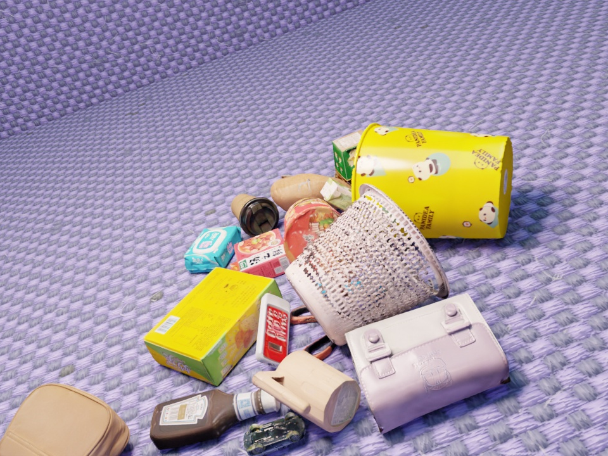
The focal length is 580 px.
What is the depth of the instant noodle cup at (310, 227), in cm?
115.6
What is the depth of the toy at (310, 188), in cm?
127.6
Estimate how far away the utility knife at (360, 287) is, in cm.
105.1
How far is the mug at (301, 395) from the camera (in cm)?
82.3
